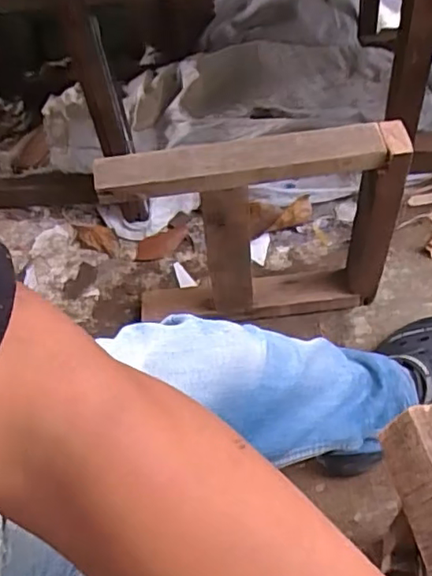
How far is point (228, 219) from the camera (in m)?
0.773
